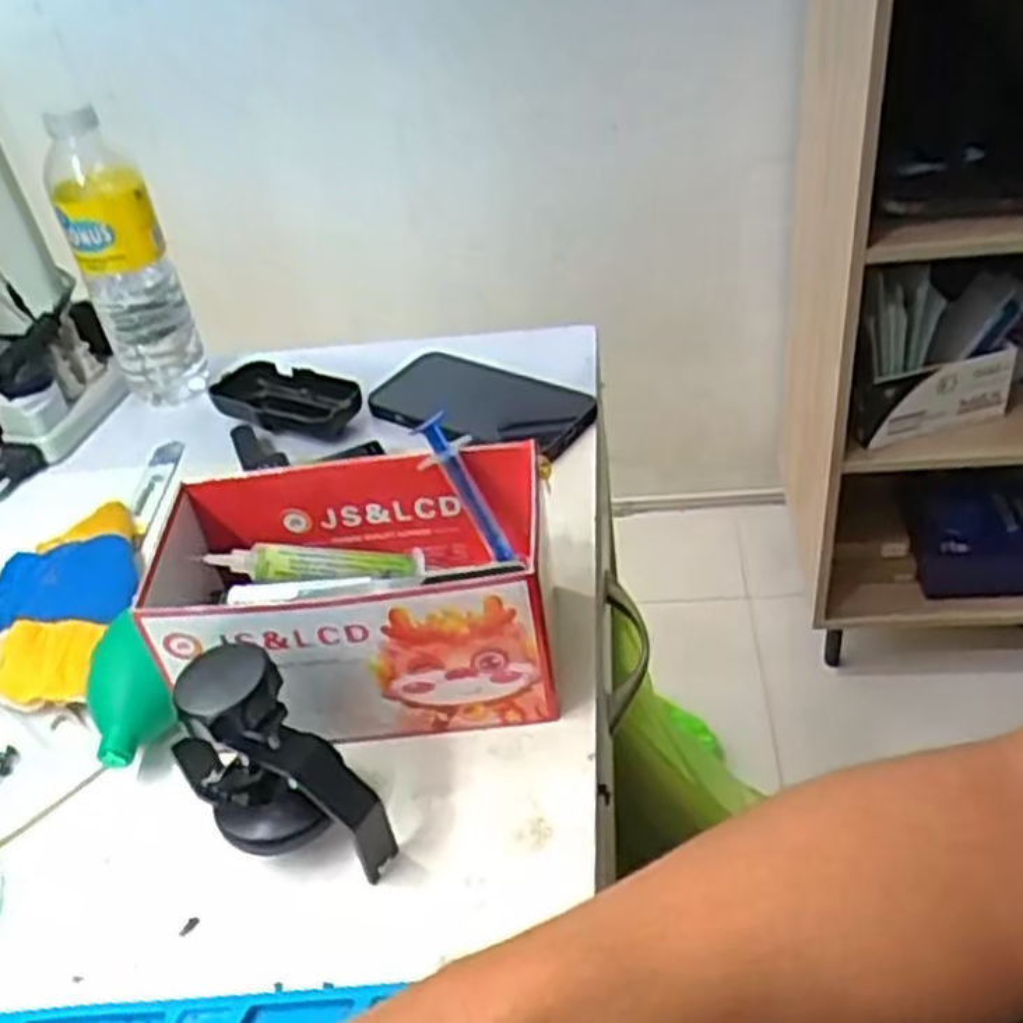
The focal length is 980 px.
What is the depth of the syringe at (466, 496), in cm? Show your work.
Endpoints: (426, 420), (505, 565)
Real size: about 7.7 cm
Size in the image = sqrt((505 - 426)^2 + (565 - 420)^2) = 165 px
Depth = focal length * real size / size in the image = 980 * 7.7 / 165 = 45.7 cm
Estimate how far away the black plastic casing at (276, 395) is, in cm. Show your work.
Endpoints: (210, 385), (358, 413)
Real size: about 10.4 cm
Size in the image = sqrt((358 - 210)^2 + (413 - 385)^2) = 151 px
Depth = focal length * real size / size in the image = 980 * 10.4 / 151 = 67.5 cm
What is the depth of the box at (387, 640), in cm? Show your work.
Endpoints: (133, 609), (547, 609)
Real size: about 19.5 cm
Size in the image = 547 - 133 = 414 px
Depth = focal length * real size / size in the image = 980 * 19.5 / 414 = 46.2 cm
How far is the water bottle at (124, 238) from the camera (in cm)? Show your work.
Endpoints: (65, 112), (182, 402)
Real size: about 21.4 cm
Size in the image = sqrt((182 - 65)^2 + (402 - 112)^2) = 313 px
Depth = focal length * real size / size in the image = 980 * 21.4 / 313 = 67.0 cm
